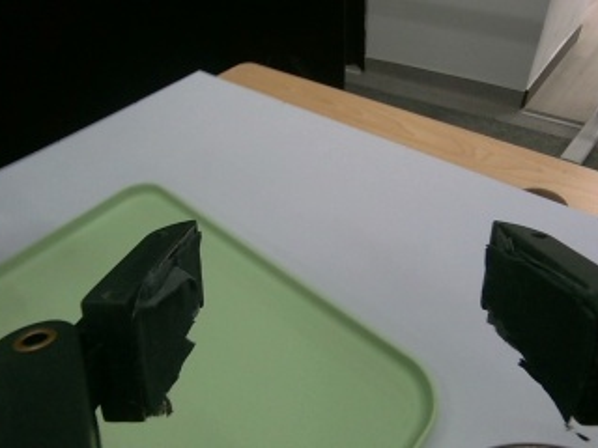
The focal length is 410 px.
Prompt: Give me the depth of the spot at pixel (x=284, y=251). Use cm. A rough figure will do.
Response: Around 38 centimeters.

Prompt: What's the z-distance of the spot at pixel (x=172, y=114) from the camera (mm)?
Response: Around 576 millimeters.

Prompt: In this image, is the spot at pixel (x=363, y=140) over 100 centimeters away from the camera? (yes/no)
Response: No.

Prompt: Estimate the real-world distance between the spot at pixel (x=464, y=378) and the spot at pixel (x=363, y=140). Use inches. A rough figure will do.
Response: Around 12 inches.

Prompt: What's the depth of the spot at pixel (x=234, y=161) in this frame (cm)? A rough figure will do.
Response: Around 48 centimeters.

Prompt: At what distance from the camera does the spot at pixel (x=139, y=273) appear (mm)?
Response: Around 75 millimeters.

